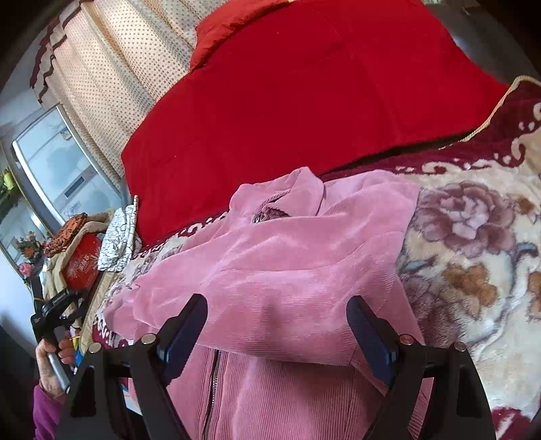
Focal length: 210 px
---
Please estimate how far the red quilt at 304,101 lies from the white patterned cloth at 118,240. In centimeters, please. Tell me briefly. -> About 89.2cm apart.
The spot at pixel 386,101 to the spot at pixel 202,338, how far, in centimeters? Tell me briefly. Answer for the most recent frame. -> Roughly 47.1cm.
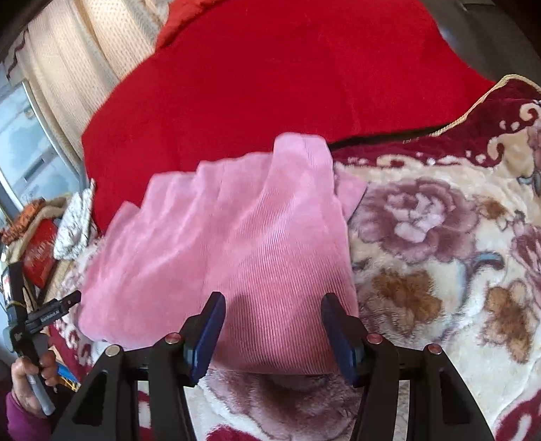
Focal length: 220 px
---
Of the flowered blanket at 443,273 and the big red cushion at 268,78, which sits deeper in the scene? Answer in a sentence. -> I'd go with the big red cushion.
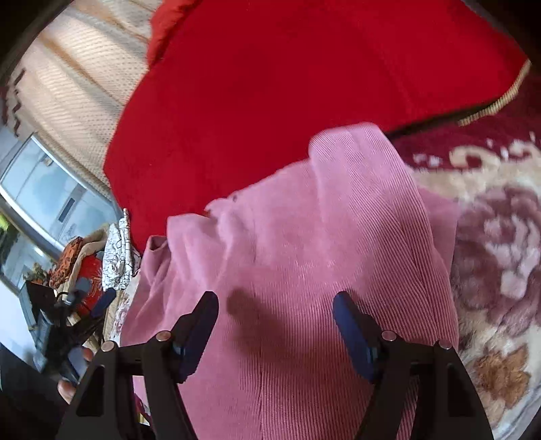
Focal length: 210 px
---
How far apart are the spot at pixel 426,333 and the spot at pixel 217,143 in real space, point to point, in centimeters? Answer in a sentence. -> They're about 43.0cm apart.
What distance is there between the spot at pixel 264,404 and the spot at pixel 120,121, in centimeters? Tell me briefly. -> Estimated: 89.4cm.
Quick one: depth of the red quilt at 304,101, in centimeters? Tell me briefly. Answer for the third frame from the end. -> Roughly 38.1cm from the viewpoint.
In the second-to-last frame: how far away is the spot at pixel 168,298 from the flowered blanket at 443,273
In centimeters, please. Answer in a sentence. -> My estimate is 22.6cm.
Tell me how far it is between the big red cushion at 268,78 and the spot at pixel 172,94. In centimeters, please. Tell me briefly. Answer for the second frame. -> Just about 28.7cm.
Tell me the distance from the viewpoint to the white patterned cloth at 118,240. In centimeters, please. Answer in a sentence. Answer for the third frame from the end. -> It's roughly 73.6cm from the lens.
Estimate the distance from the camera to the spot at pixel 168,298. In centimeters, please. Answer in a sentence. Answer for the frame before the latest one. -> It's about 16.2cm away.
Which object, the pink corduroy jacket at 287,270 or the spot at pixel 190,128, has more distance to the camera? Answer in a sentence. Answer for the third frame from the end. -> The spot at pixel 190,128 is farther.
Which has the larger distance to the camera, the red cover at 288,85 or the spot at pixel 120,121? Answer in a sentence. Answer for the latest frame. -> The spot at pixel 120,121, it's more distant.
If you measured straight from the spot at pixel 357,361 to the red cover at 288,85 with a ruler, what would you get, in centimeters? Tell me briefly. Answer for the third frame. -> About 35.0cm.
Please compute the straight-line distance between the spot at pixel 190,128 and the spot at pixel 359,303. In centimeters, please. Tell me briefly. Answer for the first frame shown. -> About 67.6cm.
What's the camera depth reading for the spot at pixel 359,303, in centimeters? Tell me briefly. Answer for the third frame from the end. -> 10.0cm from the camera.
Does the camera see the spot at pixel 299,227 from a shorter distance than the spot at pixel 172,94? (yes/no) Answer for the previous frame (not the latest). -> yes
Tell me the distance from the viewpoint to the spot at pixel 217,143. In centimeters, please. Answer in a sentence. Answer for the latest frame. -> I'd say 37.9cm.
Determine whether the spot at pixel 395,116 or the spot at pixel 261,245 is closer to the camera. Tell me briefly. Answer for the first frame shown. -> The spot at pixel 261,245, I think.
